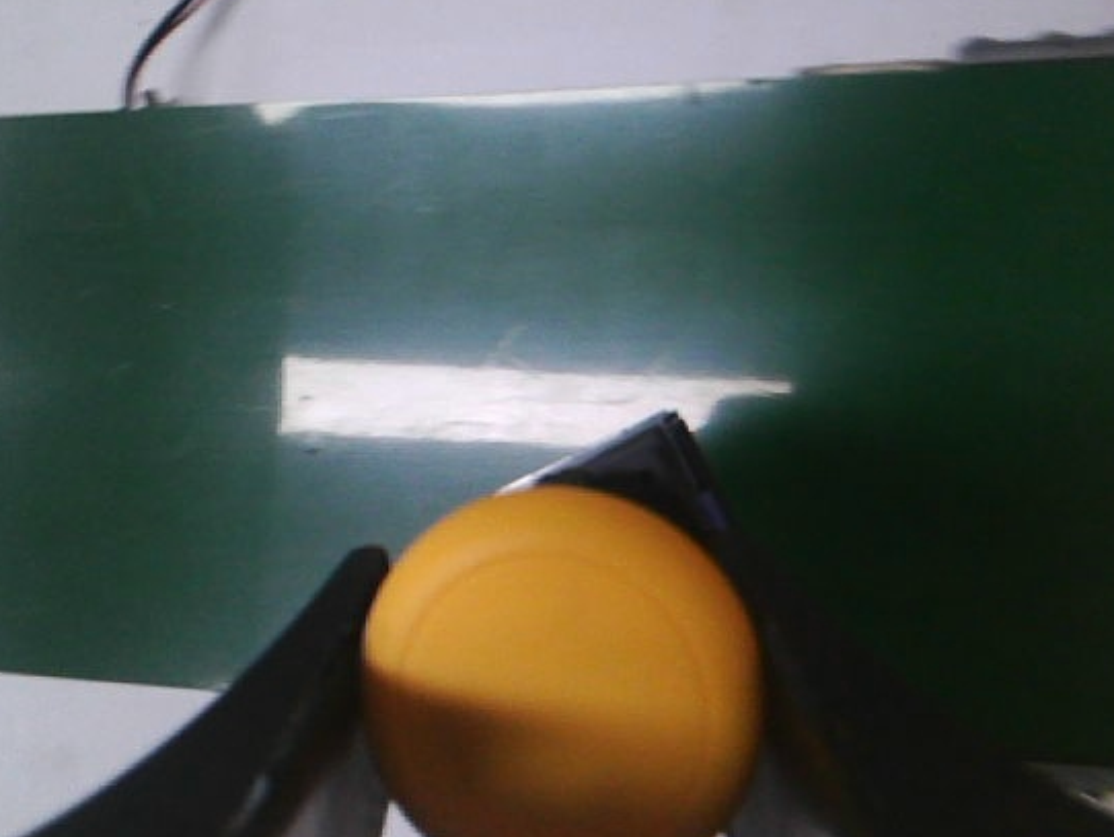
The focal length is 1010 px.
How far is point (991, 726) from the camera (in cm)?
21.0
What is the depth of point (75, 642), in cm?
26.5
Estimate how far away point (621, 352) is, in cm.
23.6
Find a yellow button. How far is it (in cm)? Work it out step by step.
Location: (566, 696)
Endpoints: (364, 673), (759, 673)
Size in the image = 759 - 364 = 395 px
Real size ≈ 3.4 cm
Depth = focal length · real size / size in the image = 1010 · 3.4 / 395 = 8.7 cm
